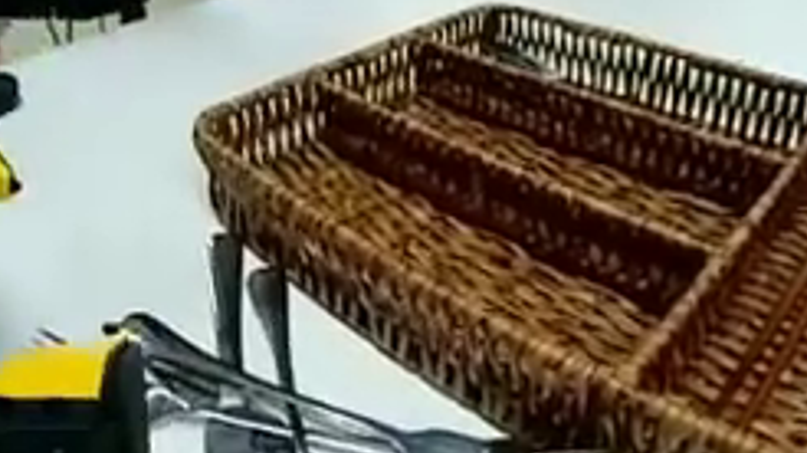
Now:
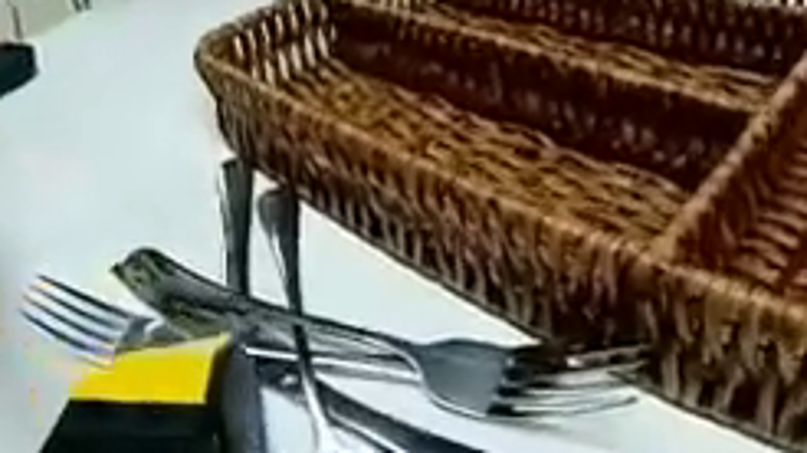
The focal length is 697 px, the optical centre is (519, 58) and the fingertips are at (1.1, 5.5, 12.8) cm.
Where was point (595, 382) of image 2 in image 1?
out of view
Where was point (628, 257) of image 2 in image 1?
[598, 381]
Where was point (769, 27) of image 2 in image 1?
[729, 163]
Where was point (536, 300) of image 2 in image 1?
[509, 402]
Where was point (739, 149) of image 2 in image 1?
[696, 289]
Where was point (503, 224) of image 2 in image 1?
[489, 338]
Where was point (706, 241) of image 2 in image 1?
[662, 365]
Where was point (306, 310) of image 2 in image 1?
[298, 389]
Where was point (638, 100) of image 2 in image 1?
[607, 227]
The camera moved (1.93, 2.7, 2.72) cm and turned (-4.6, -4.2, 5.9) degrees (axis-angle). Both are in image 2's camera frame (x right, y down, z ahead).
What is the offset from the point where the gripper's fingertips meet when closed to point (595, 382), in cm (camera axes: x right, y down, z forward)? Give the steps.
Match in image 1: out of view, so can't triangulate
Depth by eye ~ 18.4 cm
Right of the camera ~ 2.2 cm
Down from the camera ~ 9.3 cm
From the fingertips = (right, down, depth) - fingertips = (2.2, 9.3, 18.4) - (1.1, 5.5, 12.8) = (1.1, 3.8, 5.6) cm
Between the fingers? no
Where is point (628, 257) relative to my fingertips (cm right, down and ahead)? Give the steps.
Match in image 1: (598, 381)
Lens distortion: too large to triangulate
Depth by eye ~ 16.4 cm
Right of the camera ~ 2.7 cm
Down from the camera ~ 4.9 cm
From the fingertips = (right, down, depth) - fingertips = (2.7, 4.9, 16.4) - (1.1, 5.5, 12.8) = (1.6, -0.6, 3.6) cm
Between the fingers? no
